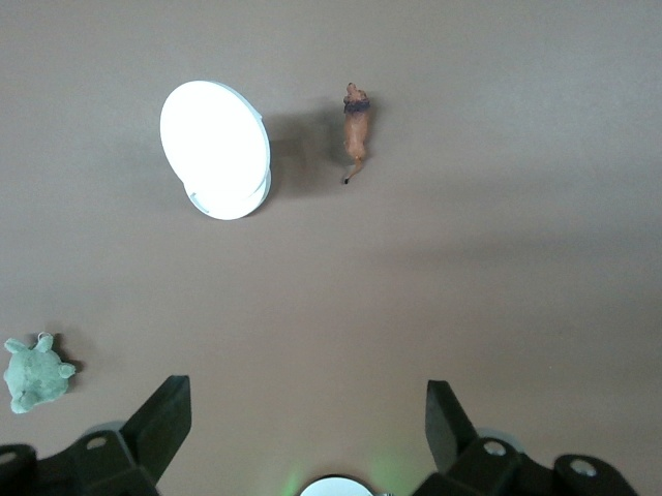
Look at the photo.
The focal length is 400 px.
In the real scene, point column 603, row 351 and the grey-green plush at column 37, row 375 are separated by 35.8 inches, point to point.
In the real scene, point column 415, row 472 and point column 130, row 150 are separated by 27.8 inches, point to point.
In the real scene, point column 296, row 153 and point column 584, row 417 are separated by 25.4 inches, point to point.
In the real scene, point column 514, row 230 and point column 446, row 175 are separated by 5.3 inches, point to point.
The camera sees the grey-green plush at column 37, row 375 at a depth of 25.0 inches.
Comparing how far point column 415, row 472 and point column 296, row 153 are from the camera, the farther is point column 415, row 472.
